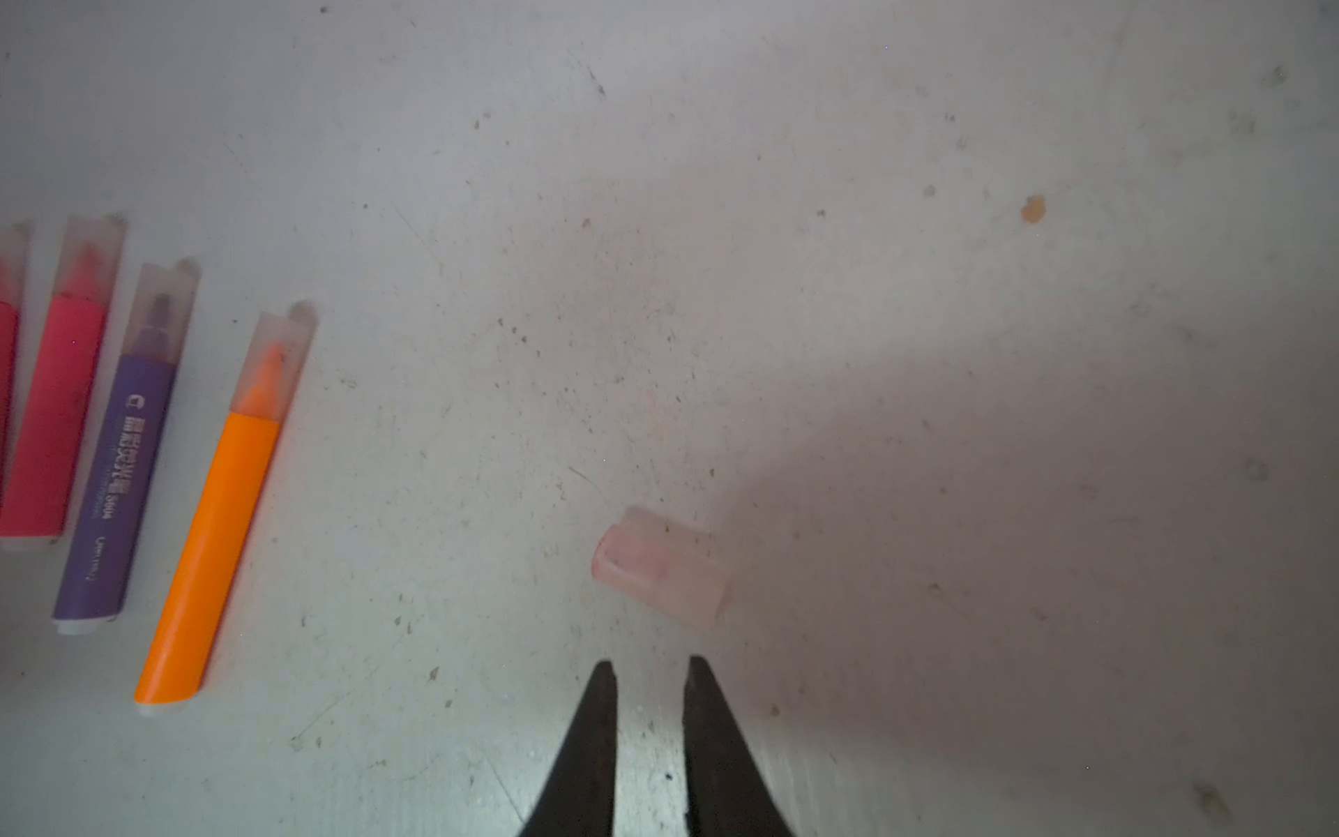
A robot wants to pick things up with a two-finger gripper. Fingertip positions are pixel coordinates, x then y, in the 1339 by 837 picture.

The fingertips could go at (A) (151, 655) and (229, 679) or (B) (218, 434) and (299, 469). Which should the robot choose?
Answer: B

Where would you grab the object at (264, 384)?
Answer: [[188, 493], [294, 518]]

